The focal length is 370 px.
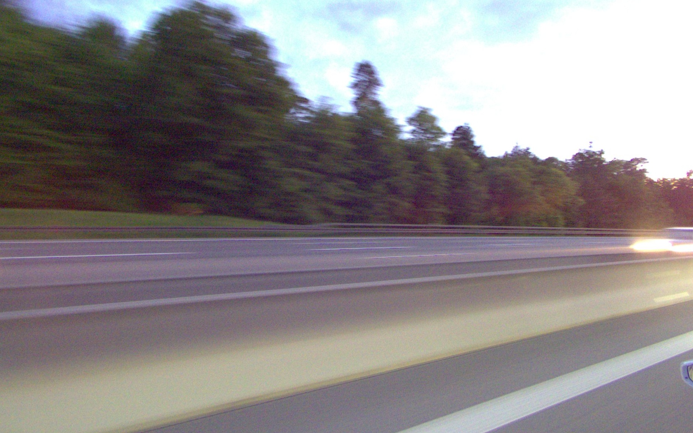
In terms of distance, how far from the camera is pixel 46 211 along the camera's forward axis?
25033mm

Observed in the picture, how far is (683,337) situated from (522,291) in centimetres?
222

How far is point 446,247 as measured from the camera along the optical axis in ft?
67.0

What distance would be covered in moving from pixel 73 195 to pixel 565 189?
254ft

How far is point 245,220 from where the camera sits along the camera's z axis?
32.0 metres

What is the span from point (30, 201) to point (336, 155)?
28.1m

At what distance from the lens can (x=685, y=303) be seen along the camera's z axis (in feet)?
22.9

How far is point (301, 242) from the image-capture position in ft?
70.0

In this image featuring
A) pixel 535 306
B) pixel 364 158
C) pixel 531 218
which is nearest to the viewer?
pixel 535 306

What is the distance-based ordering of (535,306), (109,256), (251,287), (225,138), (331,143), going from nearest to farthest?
(251,287) < (535,306) < (109,256) < (225,138) < (331,143)

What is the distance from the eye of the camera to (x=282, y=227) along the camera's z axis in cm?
3219

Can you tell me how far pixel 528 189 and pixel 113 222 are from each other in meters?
57.2

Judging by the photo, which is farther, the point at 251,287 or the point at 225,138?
the point at 225,138

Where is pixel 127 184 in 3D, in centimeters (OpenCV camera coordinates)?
(-1912, -264, 3209)

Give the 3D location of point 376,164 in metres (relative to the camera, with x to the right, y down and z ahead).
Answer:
(3.72, -6.26, 45.74)

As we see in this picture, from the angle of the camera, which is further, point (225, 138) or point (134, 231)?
point (225, 138)

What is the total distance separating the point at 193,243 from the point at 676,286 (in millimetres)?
18438

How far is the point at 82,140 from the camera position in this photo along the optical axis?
3003cm

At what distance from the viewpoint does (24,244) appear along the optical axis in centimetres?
1631

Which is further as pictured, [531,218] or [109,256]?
[531,218]

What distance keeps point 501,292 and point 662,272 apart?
4.78 m

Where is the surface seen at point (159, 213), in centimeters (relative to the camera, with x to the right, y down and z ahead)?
(-1667, -26, 3273)

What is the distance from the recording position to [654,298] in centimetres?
674
